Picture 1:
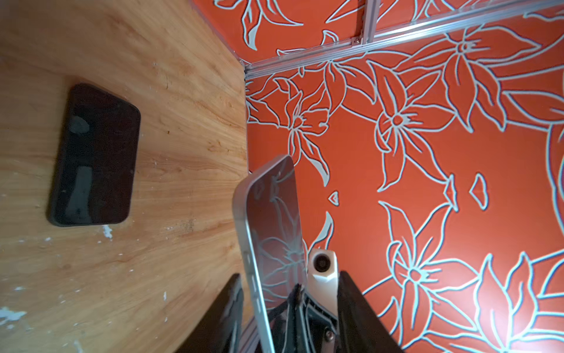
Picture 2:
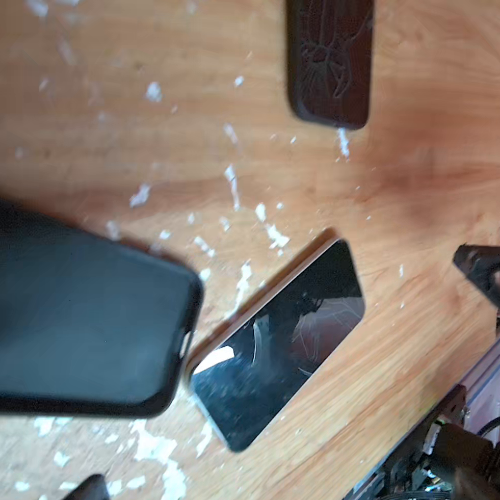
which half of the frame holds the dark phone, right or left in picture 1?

Left.

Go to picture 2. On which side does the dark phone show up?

Right.

